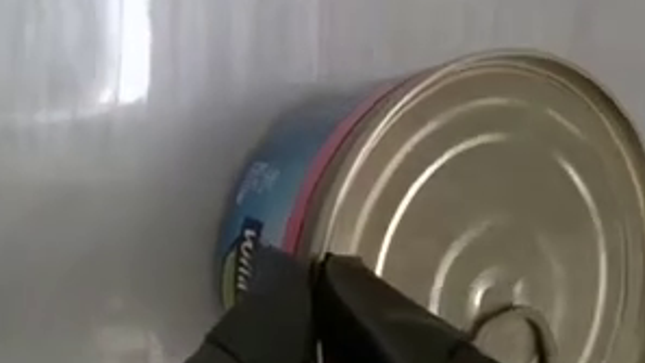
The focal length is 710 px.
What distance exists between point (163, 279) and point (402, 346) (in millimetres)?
62

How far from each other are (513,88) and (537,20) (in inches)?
2.03

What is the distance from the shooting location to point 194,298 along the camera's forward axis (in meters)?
0.128

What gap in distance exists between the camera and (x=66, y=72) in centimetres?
11.3

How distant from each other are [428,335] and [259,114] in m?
0.065

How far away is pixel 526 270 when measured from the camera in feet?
0.426

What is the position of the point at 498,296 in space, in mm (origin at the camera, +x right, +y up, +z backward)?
(30, -20, -127)

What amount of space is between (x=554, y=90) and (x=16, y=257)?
0.096 m

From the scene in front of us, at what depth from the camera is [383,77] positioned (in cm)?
14.6

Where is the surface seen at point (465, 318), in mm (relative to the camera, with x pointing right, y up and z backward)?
(24, -23, -124)

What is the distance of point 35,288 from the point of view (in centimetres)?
11.3

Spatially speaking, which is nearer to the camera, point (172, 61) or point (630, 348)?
point (172, 61)

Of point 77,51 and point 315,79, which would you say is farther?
point 315,79

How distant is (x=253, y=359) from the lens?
2.79 inches

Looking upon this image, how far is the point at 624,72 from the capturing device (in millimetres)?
185

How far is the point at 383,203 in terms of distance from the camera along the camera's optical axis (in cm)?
11.4

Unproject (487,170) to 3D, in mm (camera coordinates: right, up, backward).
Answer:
(28, 2, -124)

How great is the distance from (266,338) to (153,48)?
0.064m

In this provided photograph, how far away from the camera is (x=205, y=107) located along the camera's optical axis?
0.415 ft

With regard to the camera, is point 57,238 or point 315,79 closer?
point 57,238

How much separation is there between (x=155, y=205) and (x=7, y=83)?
0.032 metres
